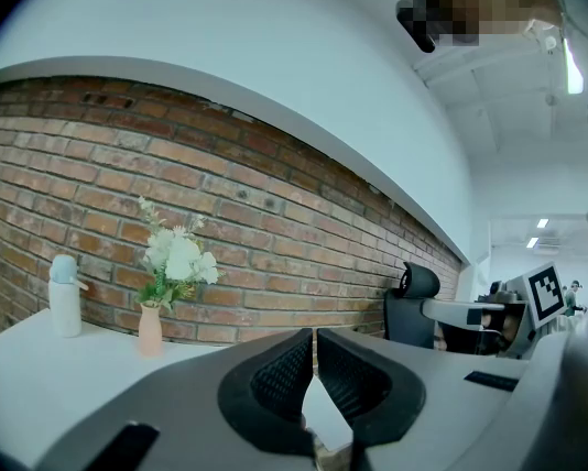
<question>How much farther from the camera is the spot at [424, 339] than the spot at [291, 318]?</question>
<answer>Roughly 9.1 cm.</answer>
<question>Could you tell me how far apart the spot at [291, 318] and the spot at [383, 265] really are?</question>
<answer>Roughly 51.7 cm.</answer>
<question>Where along the depth axis is the spot at [383, 265], counting from the camera?</question>
<answer>Roughly 73.4 cm.</answer>
<question>Let me know the depth of the spot at [416, 254].</question>
<answer>Roughly 90.0 cm.</answer>
